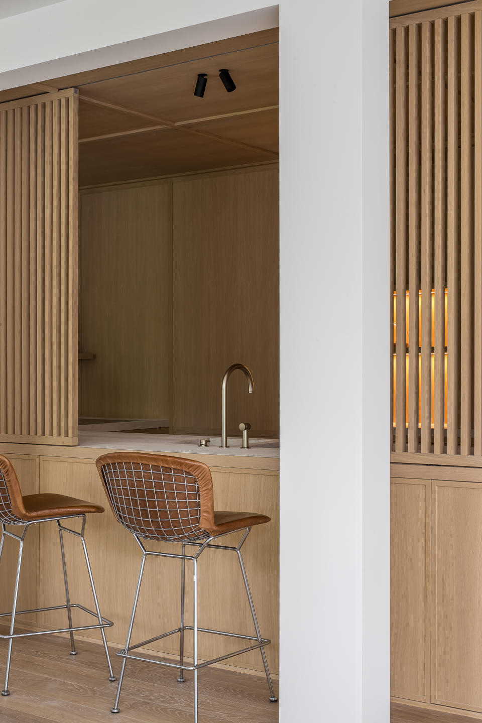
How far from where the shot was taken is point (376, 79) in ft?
8.85

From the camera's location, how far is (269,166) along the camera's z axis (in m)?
5.88

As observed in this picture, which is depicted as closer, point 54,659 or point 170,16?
point 170,16

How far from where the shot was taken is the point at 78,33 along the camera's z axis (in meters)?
3.32

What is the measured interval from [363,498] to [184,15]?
189cm

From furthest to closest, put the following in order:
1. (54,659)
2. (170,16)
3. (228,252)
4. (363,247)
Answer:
1. (228,252)
2. (54,659)
3. (170,16)
4. (363,247)

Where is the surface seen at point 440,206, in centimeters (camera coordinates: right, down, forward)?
(79, -61, 318)

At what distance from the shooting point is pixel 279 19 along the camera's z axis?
2801mm

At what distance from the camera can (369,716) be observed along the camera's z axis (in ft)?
8.54

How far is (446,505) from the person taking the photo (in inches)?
121

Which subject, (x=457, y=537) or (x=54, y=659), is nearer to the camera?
(x=457, y=537)

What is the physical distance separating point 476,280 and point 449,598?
1219 millimetres

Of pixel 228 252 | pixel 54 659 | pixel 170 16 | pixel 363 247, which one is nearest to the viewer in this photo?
pixel 363 247

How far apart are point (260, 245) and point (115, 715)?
146 inches

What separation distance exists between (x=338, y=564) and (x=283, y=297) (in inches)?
35.8

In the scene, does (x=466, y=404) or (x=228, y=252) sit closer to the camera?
(x=466, y=404)

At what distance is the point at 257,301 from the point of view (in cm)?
597

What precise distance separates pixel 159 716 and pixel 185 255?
4.01m

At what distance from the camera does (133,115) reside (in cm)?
473

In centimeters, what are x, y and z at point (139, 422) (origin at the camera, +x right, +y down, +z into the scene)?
(-78, 47, 616)

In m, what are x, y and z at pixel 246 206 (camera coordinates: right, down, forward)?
(0.04, -1.16, 6.00)

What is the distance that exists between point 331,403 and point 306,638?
31.3 inches

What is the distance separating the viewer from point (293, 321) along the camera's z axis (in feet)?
8.97
